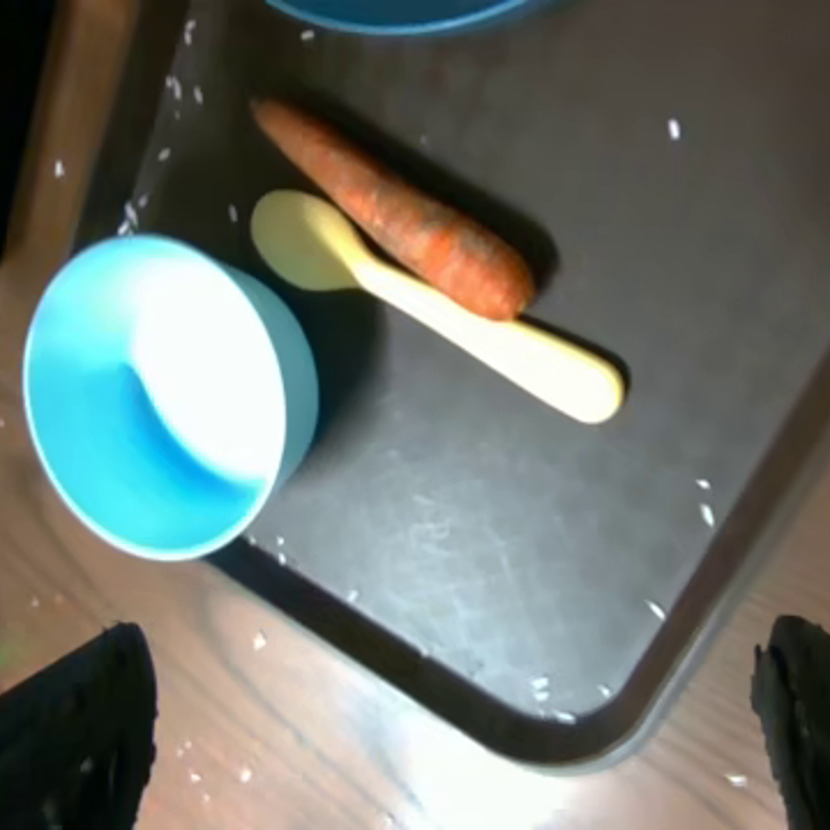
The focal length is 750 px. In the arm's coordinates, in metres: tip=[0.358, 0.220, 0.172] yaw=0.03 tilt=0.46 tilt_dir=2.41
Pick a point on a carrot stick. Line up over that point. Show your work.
Carrot stick: at (446, 250)
Spot straight below the gripper: (616, 453)
Gap right in the picture ≈ -0.054 m
Gap up in the picture ≈ 0.070 m
Picture right, in the arm's axes = (cos(yaw), sin(yaw)) = (cos(0.03), sin(0.03)) = (1.000, 0.030)
Picture up, in the arm's axes = (-sin(yaw), cos(yaw)) = (-0.030, 1.000)
Move = gap right · picture right + gap up · picture up = -0.054 · (1.000, 0.030) + 0.070 · (-0.030, 1.000) = (-0.056, 0.068) m
Target = tip + move = (0.358, 0.220) + (-0.056, 0.068) = (0.302, 0.288) m
Distance to move = √((-0.056)² + 0.068²) = 0.088 m
Lined up before the move (within 0.02 m)? 0.088 ≥ 0.02, so no
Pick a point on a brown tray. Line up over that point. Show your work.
Brown tray: at (487, 545)
Spot straight below the gripper: (616, 453)
Gap right in the picture ≈ -0.047 m
Gap up in the picture ≈ -0.039 m
Picture right, in the arm's axes = (cos(yaw), sin(yaw)) = (cos(0.03), sin(0.03)) = (1.000, 0.030)
Picture up, in the arm's axes = (-sin(yaw), cos(yaw)) = (-0.030, 1.000)
Move = gap right · picture right + gap up · picture up = -0.047 · (1.000, 0.030) + (-0.039) · (-0.030, 1.000) = (-0.046, -0.040) m
Target = tip + move = (0.358, 0.220) + (-0.046, -0.040) = (0.312, 0.180) m
Distance to move = √((-0.046)² + (-0.040)²) = 0.061 m
Lined up before the move (within 0.02 m)? 0.061 ≥ 0.02, so no
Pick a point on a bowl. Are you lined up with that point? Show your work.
Bowl: at (169, 370)
Spot straight below the gripper: (616, 453)
Gap right in the picture ≈ -0.188 m
Gap up in the picture ≈ 0.025 m
Picture right, in the arm's axes = (cos(yaw), sin(yaw)) = (cos(0.03), sin(0.03)) = (1.000, 0.030)
Picture up, in the arm's axes = (-sin(yaw), cos(yaw)) = (-0.030, 1.000)
Move = gap right · picture right + gap up · picture up = -0.188 · (1.000, 0.030) + 0.025 · (-0.030, 1.000) = (-0.189, 0.019) m
Target = tip + move = (0.358, 0.220) + (-0.189, 0.019) = (0.169, 0.239) m
Distance to move = √((-0.189)² + 0.019²) = 0.190 m
Lined up (within 0.02 m)? 0.190 ≥ 0.02, so no
